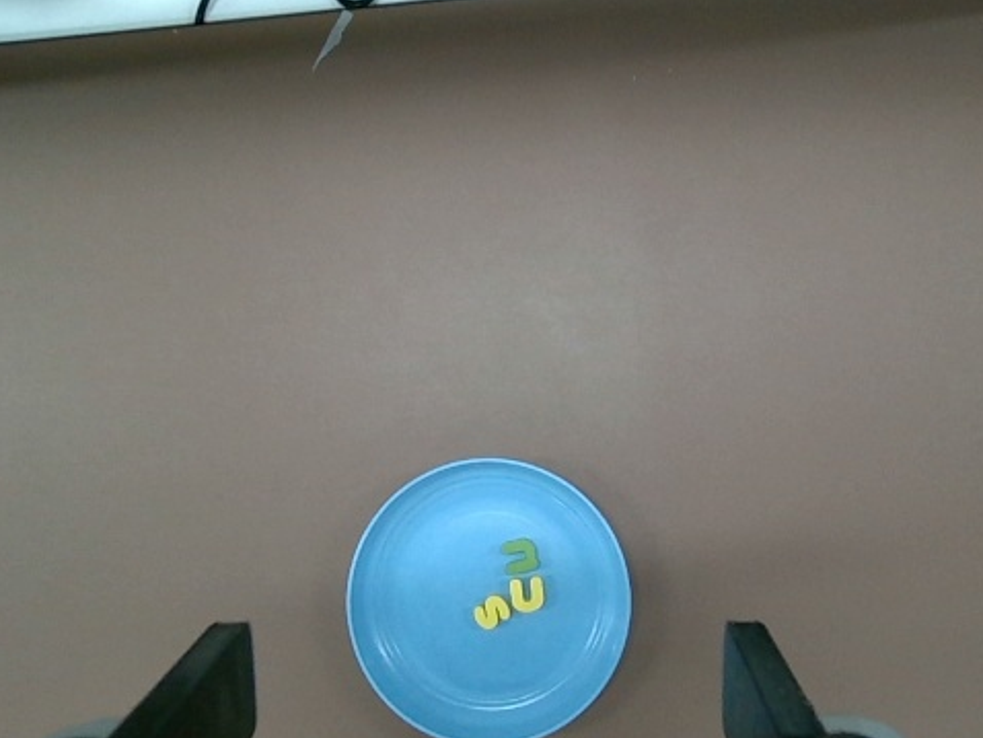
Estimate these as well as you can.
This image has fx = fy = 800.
How far past the fingertips, in the pointing direction, is the blue plate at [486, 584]? Give it in centimeters. Reply in plain English.
=> To be level with the blue plate, the gripper must still advance 39.7 cm.
For alignment with the blue plate, would you move the gripper left or right? Reply in plain English.
=> For alignment with the blue plate, the direction of travel is left.
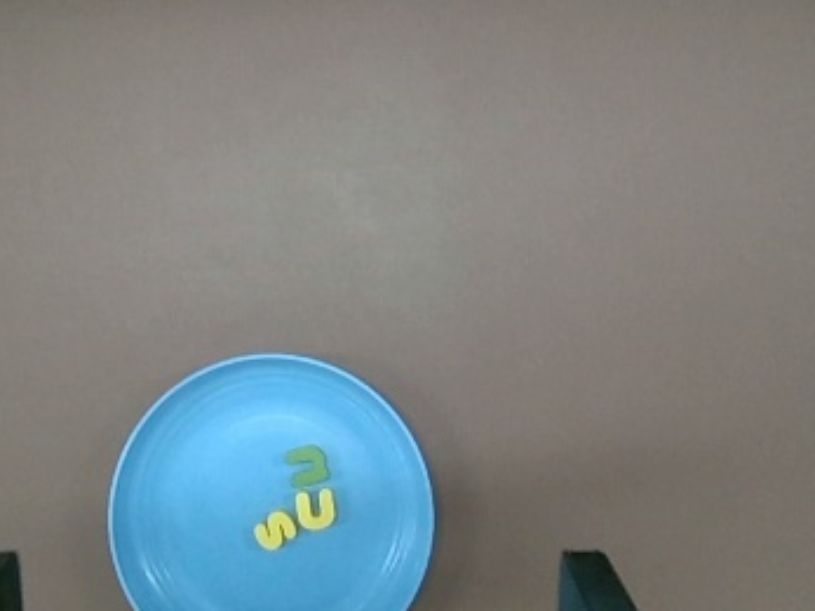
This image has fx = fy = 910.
How far past the fingertips, in the pointing direction, is the blue plate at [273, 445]? Give it in centimeters. Reply in plain English.
=> To be level with the blue plate, the gripper must still advance 40.3 cm.
For alignment with the blue plate, would you move the gripper left or right? Reply in plain English.
=> For alignment with the blue plate, the direction of travel is left.
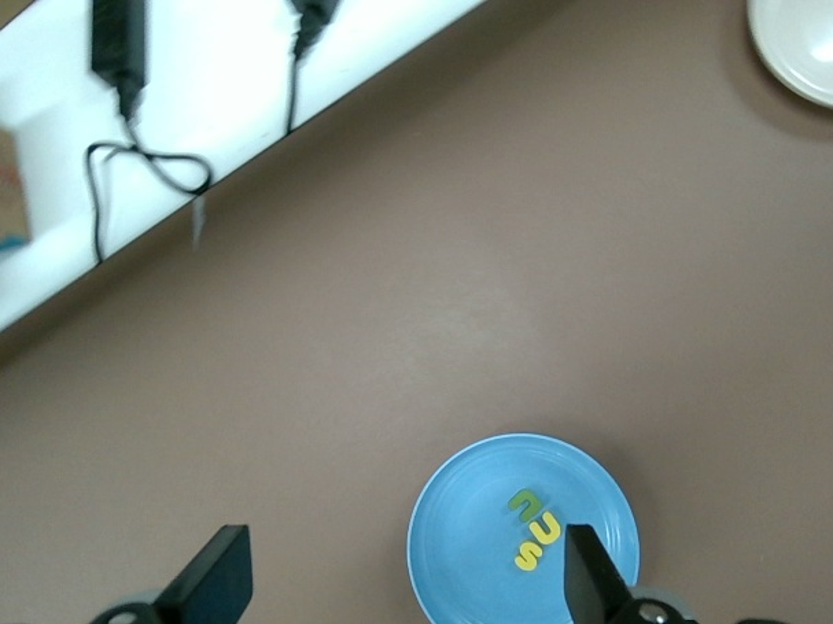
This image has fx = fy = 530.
How far past the fingertips, in the pointing direction, is the blue plate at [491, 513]? Give it in centimeters. Reply in plain English.
=> To be level with the blue plate, the gripper must still advance 30.3 cm.
For alignment with the blue plate, would you move the gripper left or right? Reply in plain English.
=> For alignment with the blue plate, the direction of travel is right.
